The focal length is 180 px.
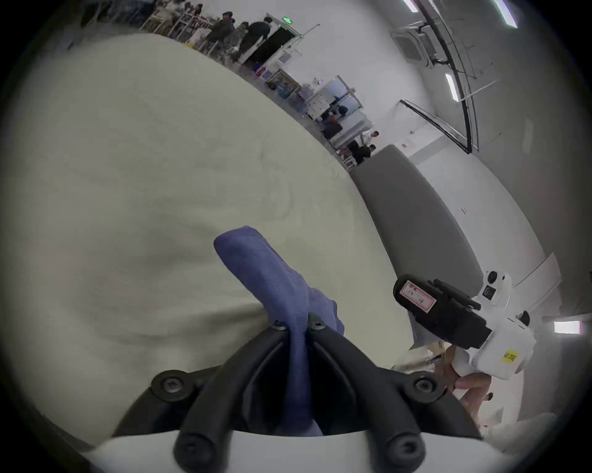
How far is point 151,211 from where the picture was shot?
0.17m

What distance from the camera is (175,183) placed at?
21.7 centimetres

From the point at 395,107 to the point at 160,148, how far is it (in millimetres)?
8817

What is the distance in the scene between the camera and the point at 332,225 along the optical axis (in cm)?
57.5

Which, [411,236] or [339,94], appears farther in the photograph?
[339,94]

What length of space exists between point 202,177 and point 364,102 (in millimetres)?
8042

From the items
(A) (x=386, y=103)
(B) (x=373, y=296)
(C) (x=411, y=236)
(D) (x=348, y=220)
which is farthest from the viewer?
(A) (x=386, y=103)

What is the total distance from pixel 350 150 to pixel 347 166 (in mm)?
697

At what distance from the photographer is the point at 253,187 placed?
356 millimetres

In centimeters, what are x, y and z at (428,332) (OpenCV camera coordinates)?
(72.5, 52.4, 68.7)

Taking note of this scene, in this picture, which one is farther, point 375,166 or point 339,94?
point 339,94

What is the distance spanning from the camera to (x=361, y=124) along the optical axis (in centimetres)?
539.2

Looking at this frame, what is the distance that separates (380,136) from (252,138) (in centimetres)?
857.2

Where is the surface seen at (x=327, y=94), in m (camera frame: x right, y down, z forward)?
(1.270, -5.723, 5.447)

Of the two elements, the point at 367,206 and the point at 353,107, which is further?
the point at 353,107

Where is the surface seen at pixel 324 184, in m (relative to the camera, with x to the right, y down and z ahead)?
(0.125, -0.232, 0.747)

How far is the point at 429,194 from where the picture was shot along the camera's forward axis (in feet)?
3.03

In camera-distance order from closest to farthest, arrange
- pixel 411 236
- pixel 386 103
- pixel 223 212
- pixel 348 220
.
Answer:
pixel 223 212 → pixel 348 220 → pixel 411 236 → pixel 386 103

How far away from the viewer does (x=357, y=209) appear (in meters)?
1.00

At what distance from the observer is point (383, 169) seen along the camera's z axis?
4.125ft

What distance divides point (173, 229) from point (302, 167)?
550 mm

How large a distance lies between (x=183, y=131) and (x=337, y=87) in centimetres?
763.9

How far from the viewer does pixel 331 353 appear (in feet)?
0.32
